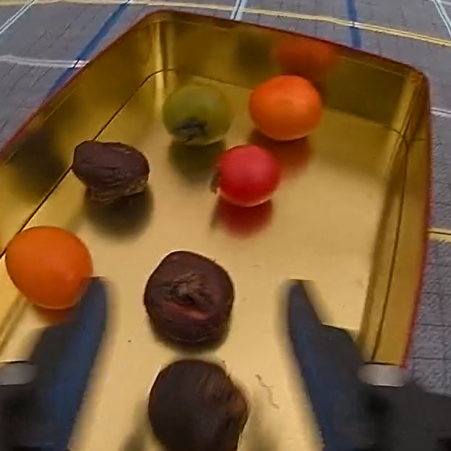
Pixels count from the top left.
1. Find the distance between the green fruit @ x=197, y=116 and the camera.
22.9 cm
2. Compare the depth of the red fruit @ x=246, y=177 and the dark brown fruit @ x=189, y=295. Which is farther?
the red fruit
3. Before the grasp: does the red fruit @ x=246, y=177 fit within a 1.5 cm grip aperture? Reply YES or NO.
NO
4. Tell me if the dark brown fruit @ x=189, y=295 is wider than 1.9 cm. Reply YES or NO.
YES
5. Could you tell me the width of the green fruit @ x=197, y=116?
3.7 cm
